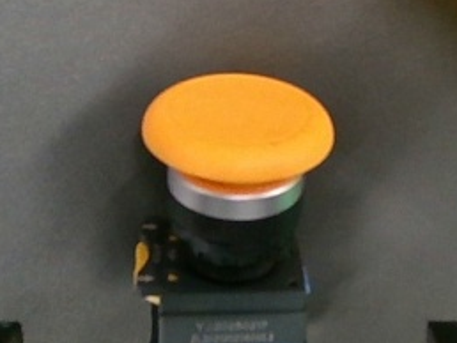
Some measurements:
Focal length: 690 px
### What's the span of the orange-yellow-capped button along its longest direction? A rough figure will do. Answer in a sentence.
I'd guess 0.04m.

